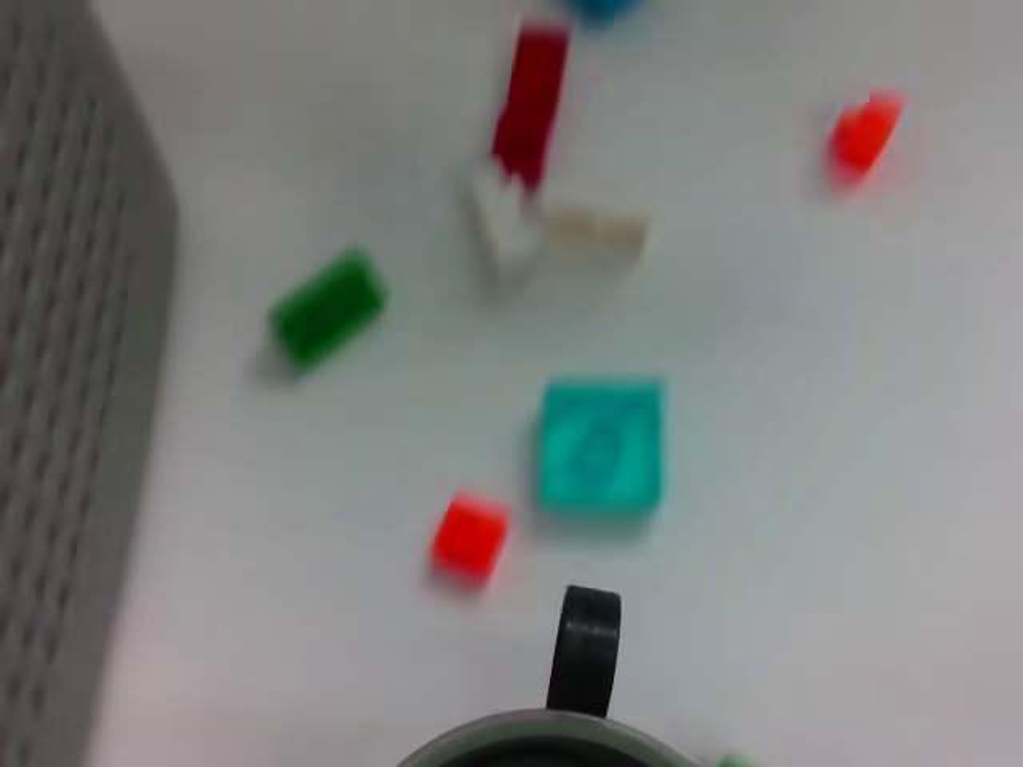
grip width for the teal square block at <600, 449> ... 0.034 metres
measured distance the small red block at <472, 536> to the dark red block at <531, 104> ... 0.143 metres
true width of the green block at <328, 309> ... 0.021 metres
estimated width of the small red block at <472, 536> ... 0.017 metres
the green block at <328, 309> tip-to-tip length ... 0.037 metres
